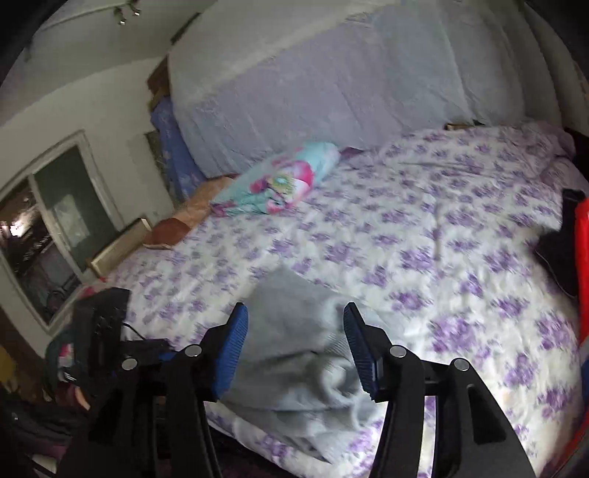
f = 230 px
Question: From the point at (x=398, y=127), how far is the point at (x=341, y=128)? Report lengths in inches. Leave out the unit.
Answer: 9.9

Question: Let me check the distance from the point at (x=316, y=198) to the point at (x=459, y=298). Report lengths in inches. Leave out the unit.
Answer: 22.0

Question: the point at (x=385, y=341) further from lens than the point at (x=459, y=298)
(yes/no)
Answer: No

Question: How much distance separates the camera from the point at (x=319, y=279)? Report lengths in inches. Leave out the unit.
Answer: 16.3

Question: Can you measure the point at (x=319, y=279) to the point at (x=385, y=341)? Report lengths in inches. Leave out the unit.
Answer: 13.1

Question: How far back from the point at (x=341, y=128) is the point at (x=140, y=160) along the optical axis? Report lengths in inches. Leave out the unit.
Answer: 25.6

